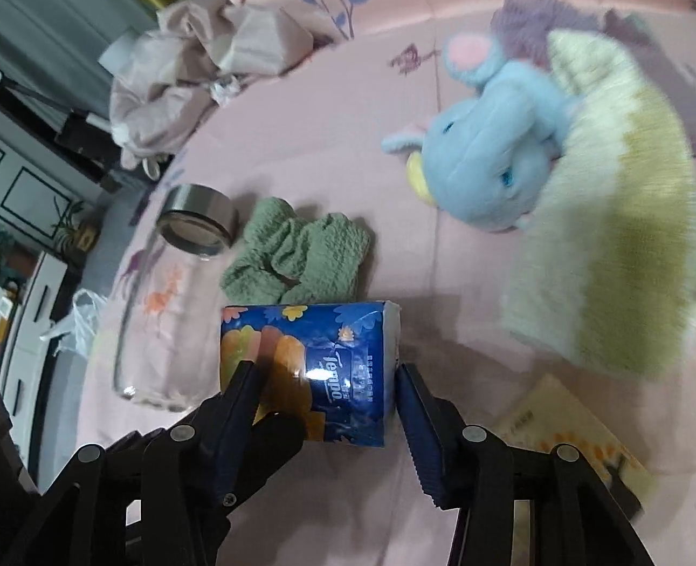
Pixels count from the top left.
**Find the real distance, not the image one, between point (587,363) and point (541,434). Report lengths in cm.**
3.0 cm

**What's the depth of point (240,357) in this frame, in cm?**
12.2 cm

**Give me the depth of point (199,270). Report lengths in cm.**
26.7 cm

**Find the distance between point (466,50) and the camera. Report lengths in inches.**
5.0 in

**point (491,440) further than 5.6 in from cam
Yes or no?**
no

